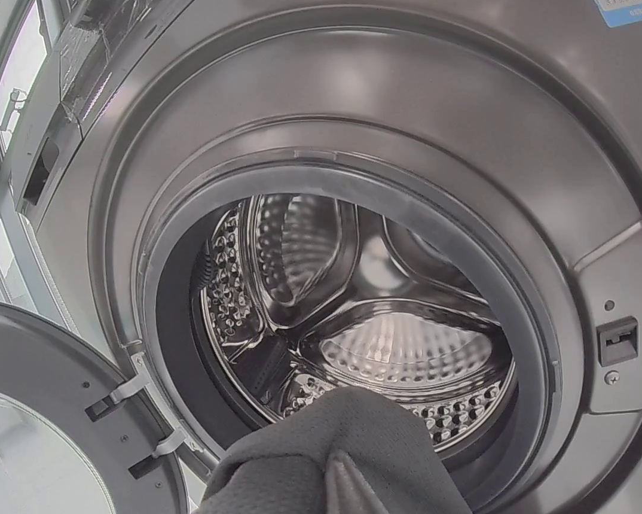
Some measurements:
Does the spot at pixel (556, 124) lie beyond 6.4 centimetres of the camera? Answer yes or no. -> yes
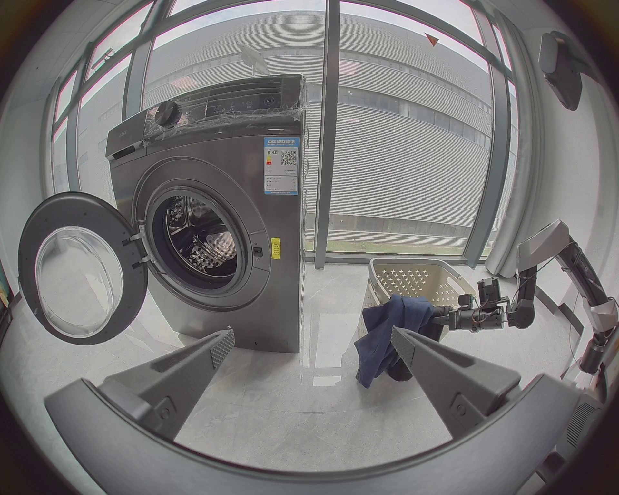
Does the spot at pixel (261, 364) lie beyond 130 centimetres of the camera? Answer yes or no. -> no
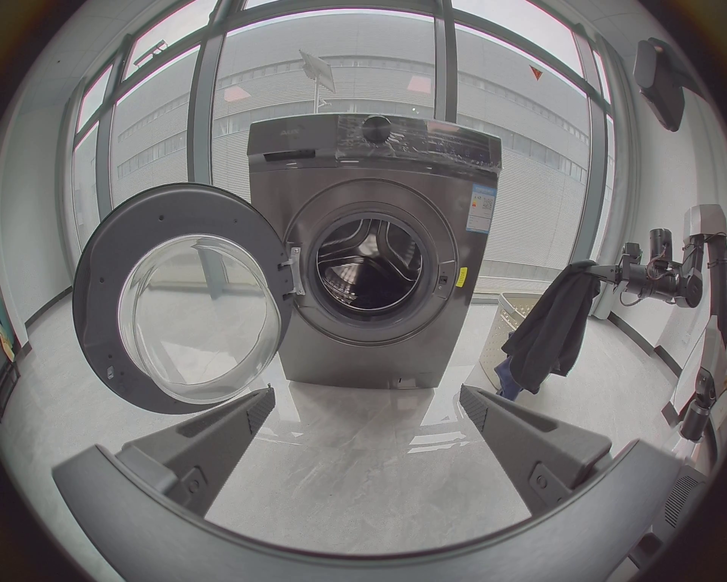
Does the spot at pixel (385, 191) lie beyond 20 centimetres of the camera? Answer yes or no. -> yes
